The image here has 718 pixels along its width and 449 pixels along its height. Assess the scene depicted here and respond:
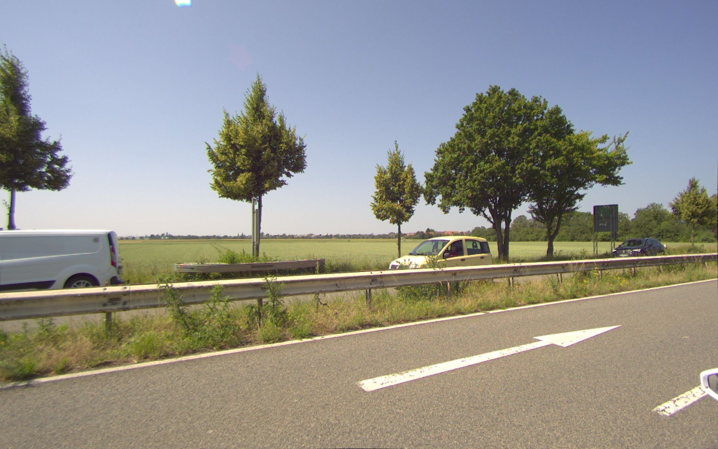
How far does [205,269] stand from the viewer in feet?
48.4

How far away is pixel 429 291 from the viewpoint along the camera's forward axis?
7.56 meters

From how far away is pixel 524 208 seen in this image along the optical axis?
110 ft

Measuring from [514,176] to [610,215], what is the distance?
9008mm

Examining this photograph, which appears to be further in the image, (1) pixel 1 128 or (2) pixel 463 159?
(2) pixel 463 159

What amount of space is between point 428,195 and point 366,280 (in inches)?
1063

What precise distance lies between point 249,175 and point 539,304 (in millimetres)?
15675

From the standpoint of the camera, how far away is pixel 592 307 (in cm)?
701

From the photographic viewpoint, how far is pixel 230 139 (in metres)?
19.5

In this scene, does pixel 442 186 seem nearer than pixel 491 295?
No

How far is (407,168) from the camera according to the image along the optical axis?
25.0m

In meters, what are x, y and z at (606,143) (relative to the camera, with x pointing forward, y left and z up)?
(29.31, -19.48, 6.43)

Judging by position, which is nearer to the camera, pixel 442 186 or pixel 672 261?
pixel 672 261

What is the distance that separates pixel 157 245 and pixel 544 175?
2479 cm

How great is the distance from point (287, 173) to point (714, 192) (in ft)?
227

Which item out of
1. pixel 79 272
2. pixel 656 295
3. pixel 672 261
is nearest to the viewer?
pixel 656 295

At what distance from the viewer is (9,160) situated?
15192mm

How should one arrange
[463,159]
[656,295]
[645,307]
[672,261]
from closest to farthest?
1. [645,307]
2. [656,295]
3. [672,261]
4. [463,159]

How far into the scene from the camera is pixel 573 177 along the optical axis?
30201 millimetres

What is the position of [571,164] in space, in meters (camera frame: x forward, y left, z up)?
(27.52, -15.69, 4.54)

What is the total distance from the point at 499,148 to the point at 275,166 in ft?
56.2

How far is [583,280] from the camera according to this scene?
30.3ft

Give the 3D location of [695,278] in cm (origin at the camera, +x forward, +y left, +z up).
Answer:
(1136, -1031, -154)
